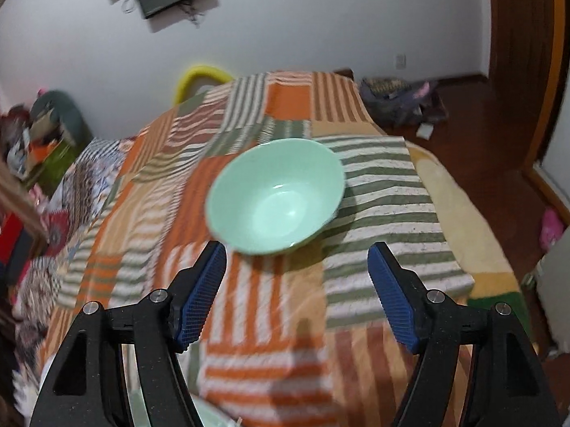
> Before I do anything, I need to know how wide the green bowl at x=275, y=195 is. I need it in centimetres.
Approx. 14.8 cm
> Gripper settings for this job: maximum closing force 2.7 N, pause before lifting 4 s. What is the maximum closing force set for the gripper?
The maximum closing force is set to 2.7 N.
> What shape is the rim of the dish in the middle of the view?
Its rim is round.
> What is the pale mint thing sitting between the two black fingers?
It is a bowl.
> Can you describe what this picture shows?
A black gripper with blue pads reaches over a bed-like surface with a striped, multicoloured cover, where a mint green bowl sits and part of another pale green item shows at the bottom edge, with a cluttered room behind.
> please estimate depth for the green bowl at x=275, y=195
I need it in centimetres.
Approx. 30.5 cm
